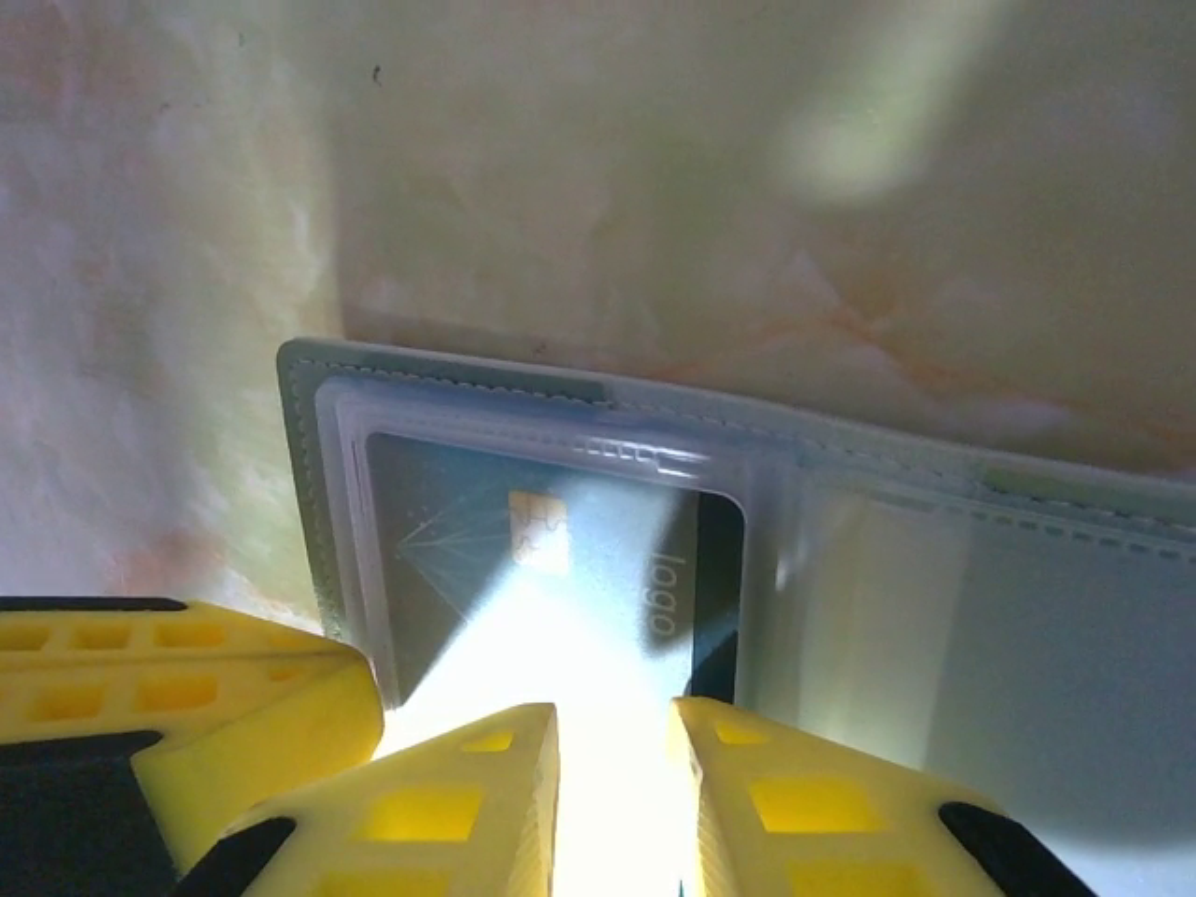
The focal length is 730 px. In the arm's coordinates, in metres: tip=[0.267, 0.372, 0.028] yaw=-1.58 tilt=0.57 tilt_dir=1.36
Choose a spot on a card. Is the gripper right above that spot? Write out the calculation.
Card: pixel (561, 561)
Where the gripper would land: (635, 714)
Gap right in the picture: about -0.009 m
Gap up in the picture: about 0.021 m
Picture right, in the arm's axes = (cos(yaw), sin(yaw)) = (cos(-1.58), sin(-1.58)) = (-0.009, -1.000)
Picture up, in the arm's axes = (-sin(yaw), cos(yaw)) = (1.000, -0.009)
Move = gap right * picture right + gap up * picture up = -0.009 * (-0.009, -1.000) + 0.021 * (1.000, -0.009) = (0.021, 0.009) m
Goal = tip + move = (0.267, 0.372) + (0.021, 0.009) = (0.288, 0.381) m
Length of the move = sqrt(0.021^2 + 0.009^2) = 0.023 m
Lined up (within 0.02 m)? 0.023 >= 0.02, so no
